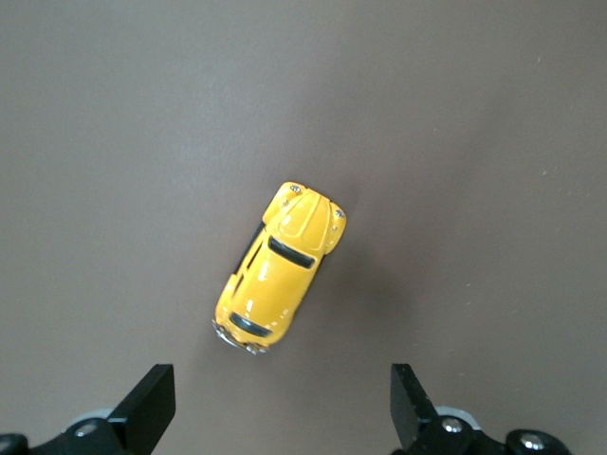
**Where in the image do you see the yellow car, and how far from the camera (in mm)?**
(279,267), 207 mm

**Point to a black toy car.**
Can't see any black toy car

